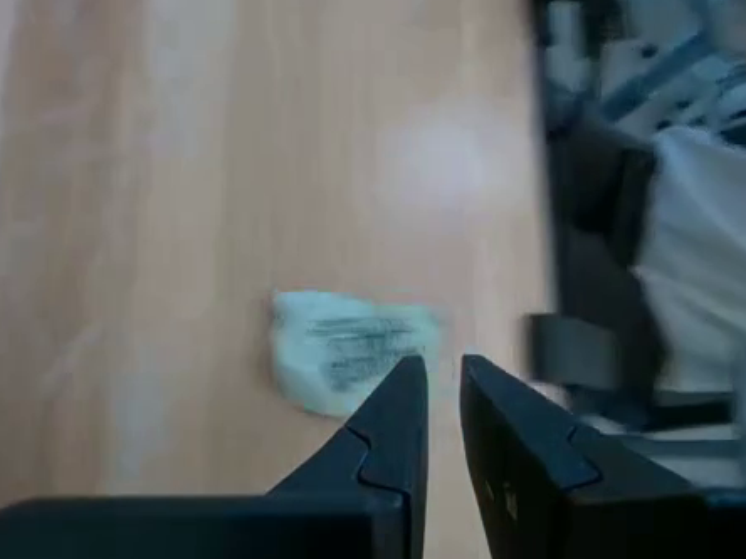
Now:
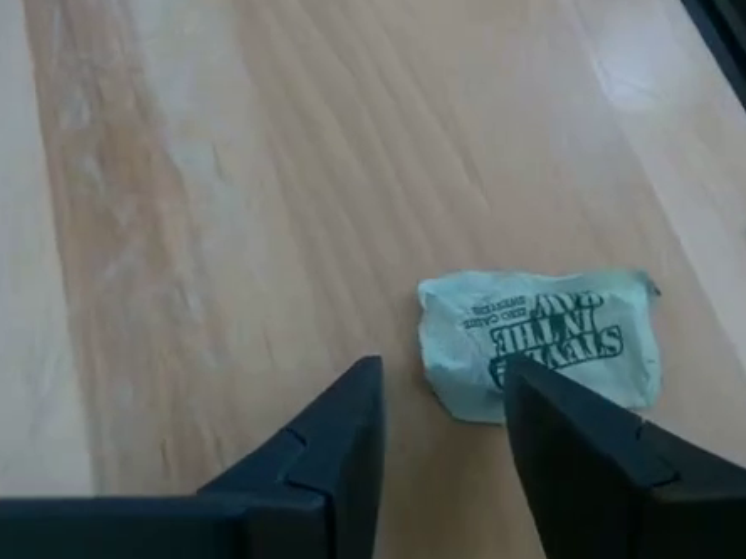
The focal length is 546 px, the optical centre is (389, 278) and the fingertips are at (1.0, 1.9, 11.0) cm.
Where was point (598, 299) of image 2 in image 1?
[410, 327]
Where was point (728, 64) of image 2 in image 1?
[544, 205]
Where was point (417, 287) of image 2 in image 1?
[273, 297]
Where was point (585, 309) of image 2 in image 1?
[400, 333]
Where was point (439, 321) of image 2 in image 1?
[292, 328]
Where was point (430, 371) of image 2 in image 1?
[280, 368]
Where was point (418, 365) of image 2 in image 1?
[266, 361]
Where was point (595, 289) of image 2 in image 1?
[409, 320]
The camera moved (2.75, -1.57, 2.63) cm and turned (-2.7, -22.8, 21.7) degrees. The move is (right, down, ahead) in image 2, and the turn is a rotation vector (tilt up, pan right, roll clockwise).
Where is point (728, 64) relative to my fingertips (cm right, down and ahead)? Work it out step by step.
In image 1: (544, 205)
Lens distortion: small, but there's too little parallax to triangulate reliably
Depth by eye ≈ 16.3 cm
Right of the camera ≈ 10.3 cm
Down from the camera ≈ -6.5 cm
Offset = (right, down, depth) − fingertips = (10.3, -6.5, 16.3) − (1.0, 1.9, 11.0) = (9.3, -8.4, 5.3) cm
Is that point where the fingertips would close? no
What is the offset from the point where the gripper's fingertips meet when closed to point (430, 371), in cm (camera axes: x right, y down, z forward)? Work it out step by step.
In image 1: (280, 368)
Lens distortion: small
Without the rotation = (280, 368) rotated by (2.7, 22.8, -21.7) degrees = (532, 336)
Shift in x = 532 − 430 = 102 px
Pixels from centre = 532 − 389 = 143 px
Depth = (focal length × move right − pixels from centre × move ahead) ÷ shift = (546 × 2.75 − 143 × 2.63) ÷ 102 = (1501.5 − 376.09) ÷ 102 = 1125.41 ÷ 102 = 11.0 cm
Right of the camera = (x − centre x) × depth ÷ focal length = (430 − 389) × 11.0 ÷ 546 = 0.8 cm
Down from the camera = (y − centre y) × depth ÷ focal length = (371 − 278) × 11.0 ÷ 546 = 1.9 cm
Offset = (right, down, depth) − fingertips = (0.8, 1.9, 11.0) − (1.0, 1.9, 11.0) = (-0.2, 0.0, 0.0) cm
Is that point where the fingertips would close? yes
